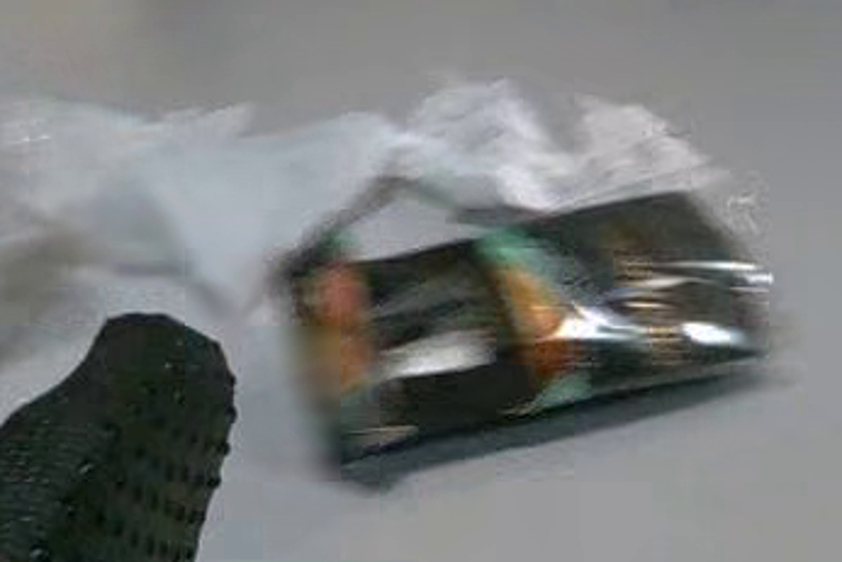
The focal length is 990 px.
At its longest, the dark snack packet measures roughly 10 centimeters.
